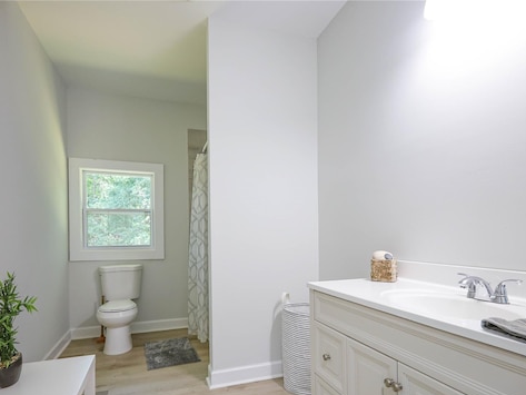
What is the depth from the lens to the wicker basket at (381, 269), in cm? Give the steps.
Edge pixels: (370, 271), (396, 271)
Real size parallel to the image plane ≈ 13.7 cm
Size in the image = 396 − 370 = 26 px
Focal length ≈ 280 px
Distance = focal length × real size ÷ size in the image = 280 × 13.7 ÷ 26 = 147.5 cm
